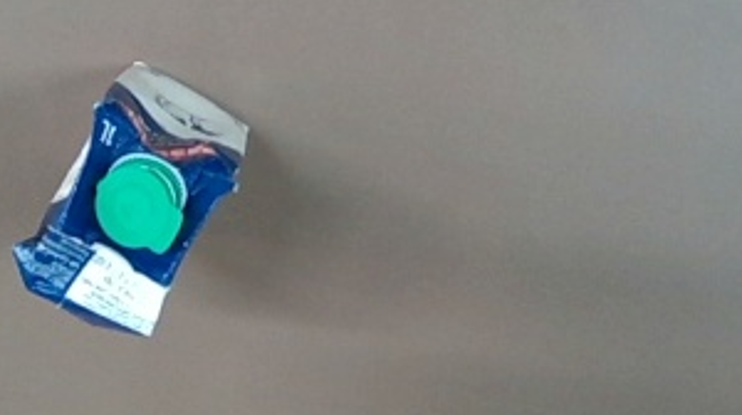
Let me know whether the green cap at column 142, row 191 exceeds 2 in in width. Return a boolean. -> false
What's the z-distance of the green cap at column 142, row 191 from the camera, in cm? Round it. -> About 35 cm.
